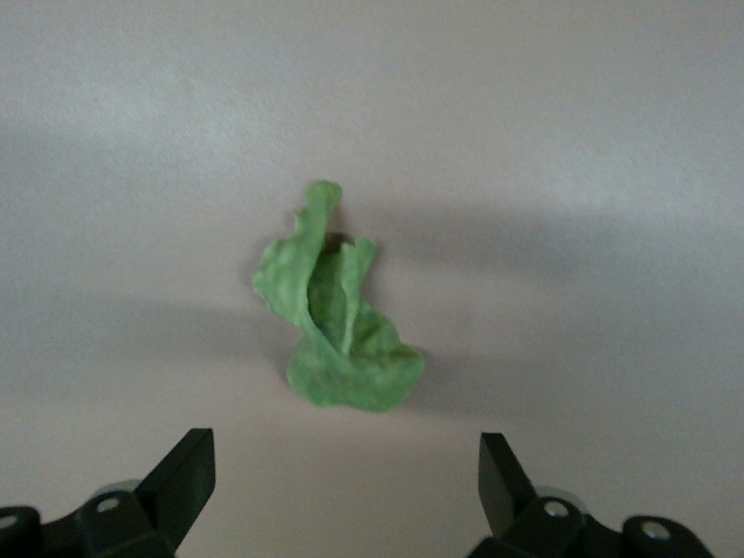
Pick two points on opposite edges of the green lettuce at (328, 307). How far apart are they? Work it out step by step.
Real size ≈ 10.6 cm
Endpoints: (295, 227), (372, 410)
Size in pixels = √((372 - 295)² + (410 - 227)²) = 199 px
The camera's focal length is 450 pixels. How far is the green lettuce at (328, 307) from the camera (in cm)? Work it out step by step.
Depth = focal length · real size / size in pixels = 450 · 10.6 / 199 = 24.0 cm
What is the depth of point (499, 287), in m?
0.253
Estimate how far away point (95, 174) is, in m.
0.233
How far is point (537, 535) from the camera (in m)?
0.097
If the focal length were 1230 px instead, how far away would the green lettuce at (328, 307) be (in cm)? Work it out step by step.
Depth = focal length · real size / size in pixels = 1230 · 10.6 / 199 = 65.5 cm
